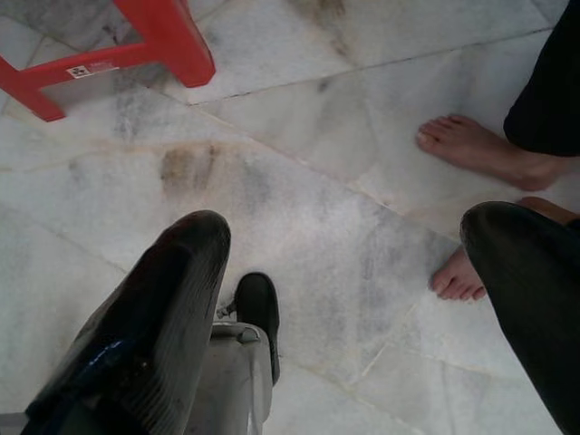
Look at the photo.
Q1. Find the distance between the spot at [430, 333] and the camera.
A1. The estimated depth of the spot at [430, 333] from the camera is 62.9 cm.

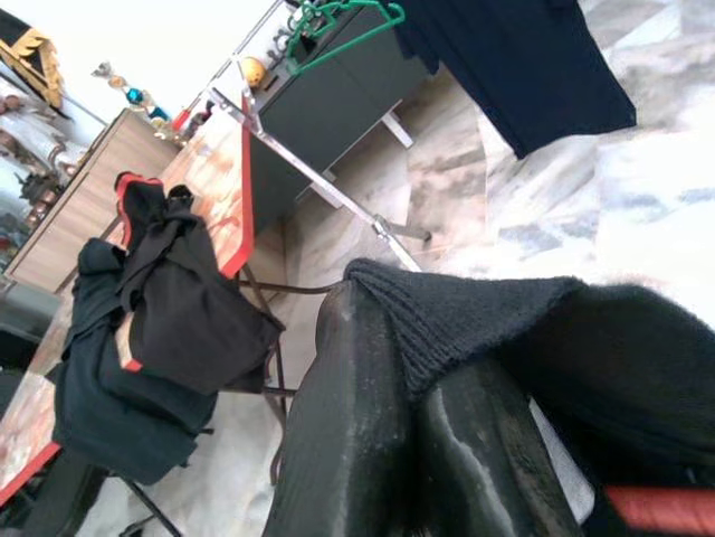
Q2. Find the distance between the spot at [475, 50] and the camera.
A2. The estimated depth of the spot at [475, 50] from the camera is 94.3 cm.

